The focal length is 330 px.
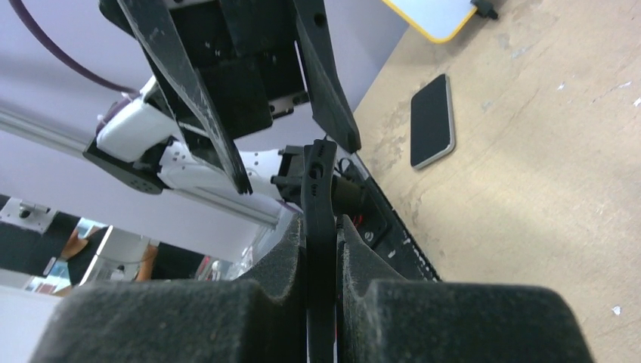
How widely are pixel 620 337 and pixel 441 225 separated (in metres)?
0.190

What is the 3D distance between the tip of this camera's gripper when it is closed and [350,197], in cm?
36.5

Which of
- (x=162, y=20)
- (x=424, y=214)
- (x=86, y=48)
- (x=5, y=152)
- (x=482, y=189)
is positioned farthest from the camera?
(x=5, y=152)

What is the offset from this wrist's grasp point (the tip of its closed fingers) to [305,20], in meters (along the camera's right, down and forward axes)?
(-0.010, -0.111, 0.038)

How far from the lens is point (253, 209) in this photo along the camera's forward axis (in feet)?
2.766

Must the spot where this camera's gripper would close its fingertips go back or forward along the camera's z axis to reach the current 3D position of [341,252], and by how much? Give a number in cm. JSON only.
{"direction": "back", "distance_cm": 5.1}

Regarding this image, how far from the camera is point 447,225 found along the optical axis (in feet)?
1.248

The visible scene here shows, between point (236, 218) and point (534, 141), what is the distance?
2.596ft

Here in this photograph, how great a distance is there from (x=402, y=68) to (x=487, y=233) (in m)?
0.390

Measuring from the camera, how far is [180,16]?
181 millimetres

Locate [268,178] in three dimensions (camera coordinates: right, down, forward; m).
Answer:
(-0.083, -0.013, 0.473)

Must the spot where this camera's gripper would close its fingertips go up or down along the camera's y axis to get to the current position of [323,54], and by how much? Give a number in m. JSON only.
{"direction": "up", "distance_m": 0.091}

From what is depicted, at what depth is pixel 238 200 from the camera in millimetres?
817

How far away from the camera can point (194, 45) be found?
191 mm

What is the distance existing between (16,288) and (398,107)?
282.5 centimetres

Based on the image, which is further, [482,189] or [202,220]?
[202,220]

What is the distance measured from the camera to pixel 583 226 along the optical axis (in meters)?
0.259

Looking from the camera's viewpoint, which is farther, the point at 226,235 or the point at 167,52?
the point at 226,235

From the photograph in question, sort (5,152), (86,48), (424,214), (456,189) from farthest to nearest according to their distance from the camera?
1. (5,152)
2. (86,48)
3. (424,214)
4. (456,189)

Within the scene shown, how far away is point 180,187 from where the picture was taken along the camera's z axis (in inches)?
20.77

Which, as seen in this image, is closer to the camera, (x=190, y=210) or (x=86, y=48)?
(x=86, y=48)

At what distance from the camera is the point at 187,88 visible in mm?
167

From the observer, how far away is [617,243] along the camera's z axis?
0.775 feet

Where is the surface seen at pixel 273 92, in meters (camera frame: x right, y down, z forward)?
(-0.037, -0.065, 0.227)

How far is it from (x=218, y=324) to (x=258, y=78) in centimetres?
20.2

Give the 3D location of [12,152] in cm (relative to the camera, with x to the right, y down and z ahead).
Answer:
(-77.4, -8.5, 79.9)

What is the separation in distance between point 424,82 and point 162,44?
44.8 cm
